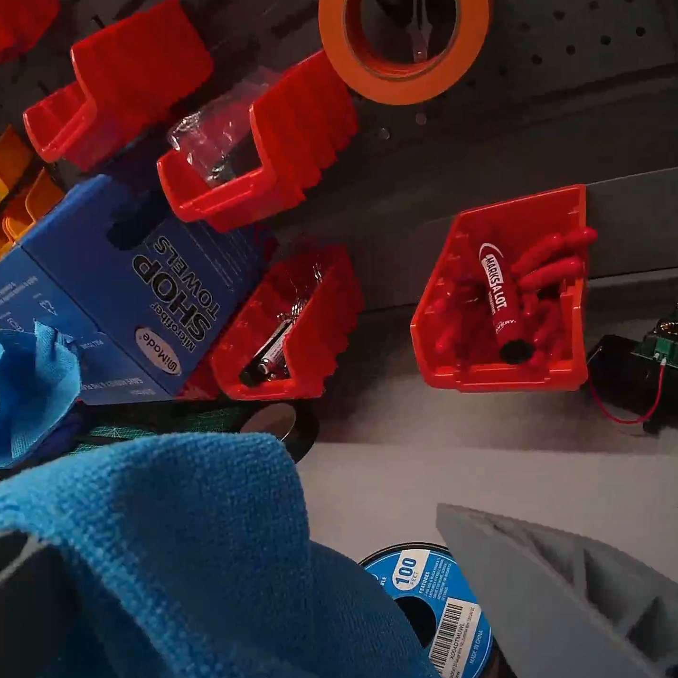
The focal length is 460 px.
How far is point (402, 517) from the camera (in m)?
0.39
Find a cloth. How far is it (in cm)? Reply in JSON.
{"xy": [35, 366], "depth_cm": 38.8}
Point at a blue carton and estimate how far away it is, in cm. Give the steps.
Location: (161, 281)
Opposite edges: (76, 185), (224, 325)
Size in the image = sqrt((224 - 76)**2 + (325 - 185)**2) = 204 px
True size ~ 18.1 cm
Distance from the camera = focal length * true size / size in the image = 460 * 18.1 / 204 = 40.8 cm
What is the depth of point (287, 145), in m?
0.30
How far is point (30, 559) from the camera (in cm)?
7.4
